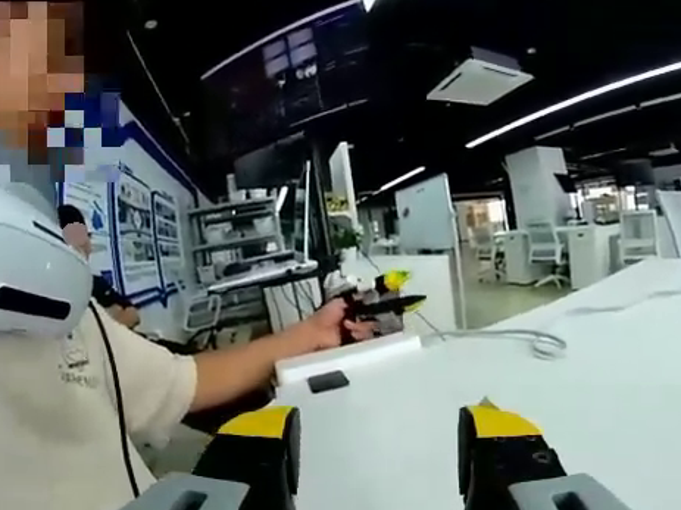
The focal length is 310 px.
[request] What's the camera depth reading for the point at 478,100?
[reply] 3.16 meters
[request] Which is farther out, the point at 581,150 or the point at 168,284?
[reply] the point at 581,150
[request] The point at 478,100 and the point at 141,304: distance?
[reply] 4.19 meters
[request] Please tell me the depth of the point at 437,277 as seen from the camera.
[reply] 1.98 meters
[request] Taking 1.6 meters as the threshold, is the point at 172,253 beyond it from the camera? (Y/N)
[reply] Y
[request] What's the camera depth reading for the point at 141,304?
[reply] 2.30 meters
